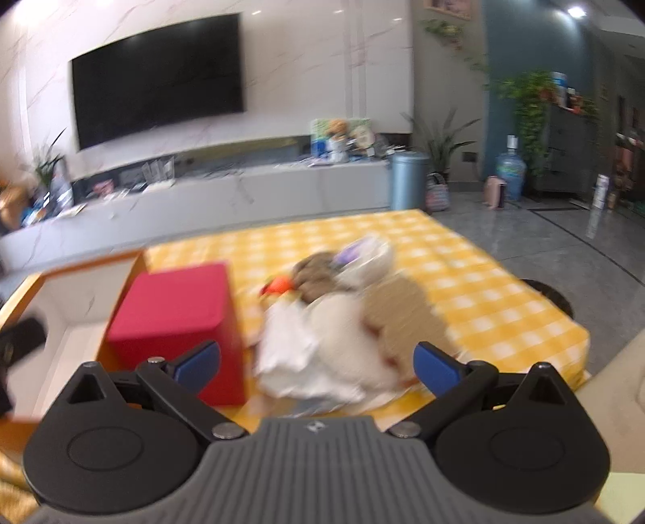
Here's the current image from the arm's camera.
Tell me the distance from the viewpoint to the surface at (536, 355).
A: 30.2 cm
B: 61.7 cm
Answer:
A
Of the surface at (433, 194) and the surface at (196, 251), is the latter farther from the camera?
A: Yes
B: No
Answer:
B
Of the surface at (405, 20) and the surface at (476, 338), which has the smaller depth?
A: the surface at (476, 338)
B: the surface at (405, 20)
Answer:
A
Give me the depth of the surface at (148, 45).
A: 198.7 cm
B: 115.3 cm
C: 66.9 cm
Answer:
B
